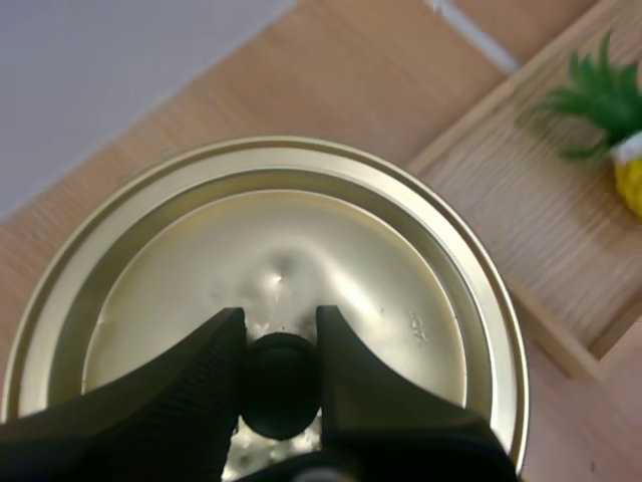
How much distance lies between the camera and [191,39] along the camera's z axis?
0.885ft

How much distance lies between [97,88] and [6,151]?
6.9 centimetres

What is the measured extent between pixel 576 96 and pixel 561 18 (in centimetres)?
11.1

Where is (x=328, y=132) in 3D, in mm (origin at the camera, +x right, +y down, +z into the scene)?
(0, -72, 259)

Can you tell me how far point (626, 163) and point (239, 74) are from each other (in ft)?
0.804

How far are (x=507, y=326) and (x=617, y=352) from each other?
3.92 inches

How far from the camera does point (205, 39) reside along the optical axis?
26.9 centimetres

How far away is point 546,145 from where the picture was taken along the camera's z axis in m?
0.253

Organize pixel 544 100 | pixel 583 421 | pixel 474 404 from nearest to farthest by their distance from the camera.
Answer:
pixel 474 404, pixel 583 421, pixel 544 100

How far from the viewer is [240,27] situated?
27.0cm

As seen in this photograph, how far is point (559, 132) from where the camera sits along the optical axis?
25.6 cm

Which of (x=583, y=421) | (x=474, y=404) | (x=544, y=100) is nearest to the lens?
(x=474, y=404)

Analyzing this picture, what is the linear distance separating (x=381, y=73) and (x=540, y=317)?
18.6 centimetres

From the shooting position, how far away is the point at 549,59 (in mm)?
251

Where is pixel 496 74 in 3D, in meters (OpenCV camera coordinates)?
(0.118, -0.117, 0.273)

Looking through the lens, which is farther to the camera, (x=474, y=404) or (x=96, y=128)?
(x=96, y=128)

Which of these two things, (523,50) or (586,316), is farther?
(523,50)

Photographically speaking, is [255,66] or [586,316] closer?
[586,316]

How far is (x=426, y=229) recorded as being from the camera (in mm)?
167

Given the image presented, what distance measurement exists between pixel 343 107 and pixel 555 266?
6.62 inches

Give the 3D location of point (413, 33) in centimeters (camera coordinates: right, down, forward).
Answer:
(6.2, -14.8, 27.8)

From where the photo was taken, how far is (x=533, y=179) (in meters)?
0.248

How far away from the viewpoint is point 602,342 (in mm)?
223
